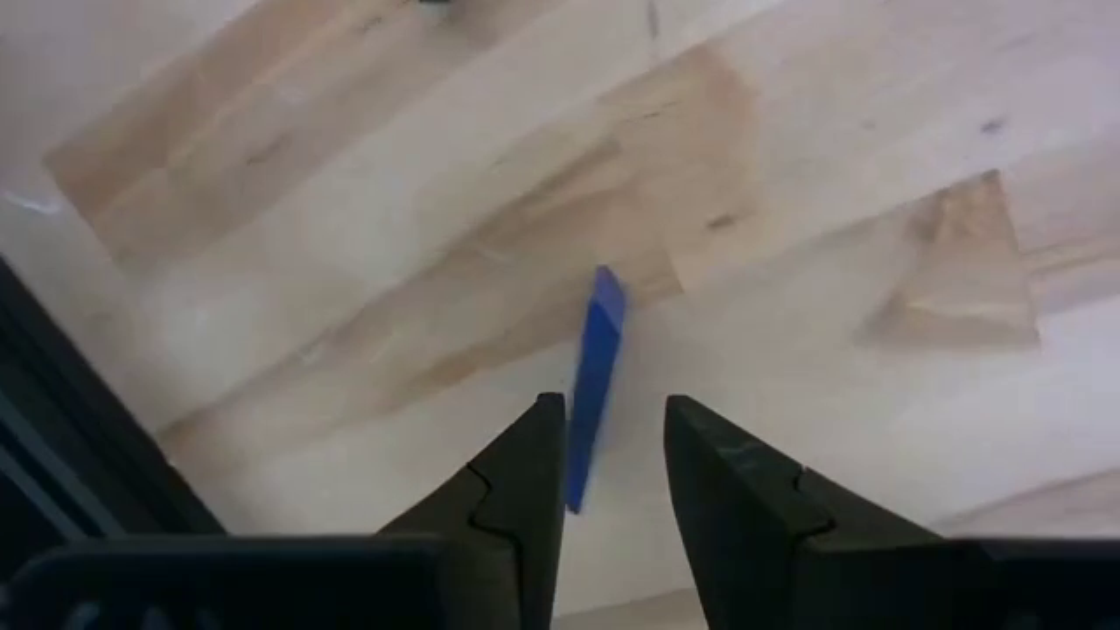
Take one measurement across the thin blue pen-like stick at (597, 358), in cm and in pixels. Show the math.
Actual span ≈ 5.3 cm
Endpoints: (572, 511), (612, 271)
Span in pixels = √((612 - 572)² + (511 - 271)²) = 243 px
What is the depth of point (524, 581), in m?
0.06
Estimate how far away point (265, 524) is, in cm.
16.5
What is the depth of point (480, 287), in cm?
12.8
